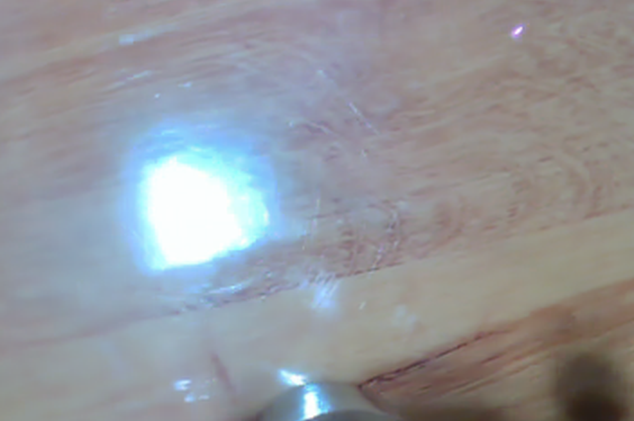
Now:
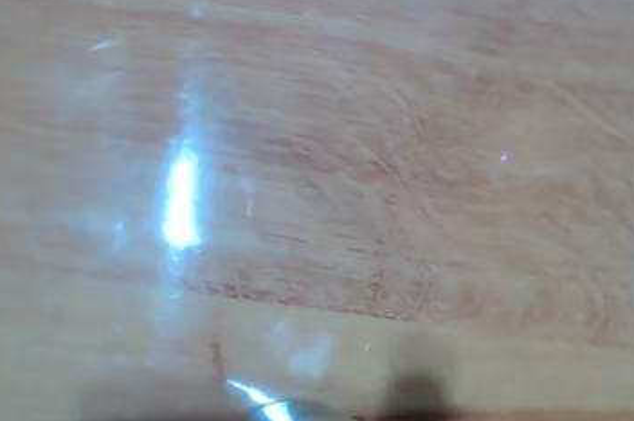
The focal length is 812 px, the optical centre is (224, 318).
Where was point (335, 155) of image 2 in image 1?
[263, 133]
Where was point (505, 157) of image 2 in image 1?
[431, 68]
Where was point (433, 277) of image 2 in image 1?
[403, 214]
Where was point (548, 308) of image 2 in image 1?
[531, 199]
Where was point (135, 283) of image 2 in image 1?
[118, 327]
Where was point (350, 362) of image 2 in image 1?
[351, 326]
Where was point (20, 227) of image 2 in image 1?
out of view
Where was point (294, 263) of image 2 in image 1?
[261, 251]
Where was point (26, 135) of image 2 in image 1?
out of view
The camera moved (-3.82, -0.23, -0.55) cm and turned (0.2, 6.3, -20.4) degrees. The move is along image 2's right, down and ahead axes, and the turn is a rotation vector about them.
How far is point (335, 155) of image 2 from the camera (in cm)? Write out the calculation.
Match in image 1: (263, 133)
Lens distortion: small
With the camera's turn undone = (263, 133) rotated by (-0.2, -6.3, 20.4) degrees = (237, 146)
Disparity in x = 237 - 335 = -98 px
Pixels from centre = 237 - 224 = 13 px
Depth = (focal length * move right - pixels from centre * move ahead) / disparity = (812 * (-3.82) - 13 * (-0.55)) / (-98) = (-3101.84 - (-7.15)) / (-98) = -3094.69 / (-98) = 31.6 cm
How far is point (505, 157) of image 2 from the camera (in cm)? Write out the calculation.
Match in image 1: (431, 68)
Lens distortion: small
With the camera's turn undone = (431, 68) rotated by (-0.2, -6.3, 20.4) degrees = (411, 148)
Disparity in x = 411 - 505 = -94 px
Pixels from centre = 411 - 224 = 187 px
Depth = (focal length * move right - pixels from centre * move ahead) / disparity = (812 * (-3.82) - 187 * (-0.55)) / (-94) = (-3101.84 - (-102.85)) / (-94) = -2998.99 / (-94) = 31.9 cm
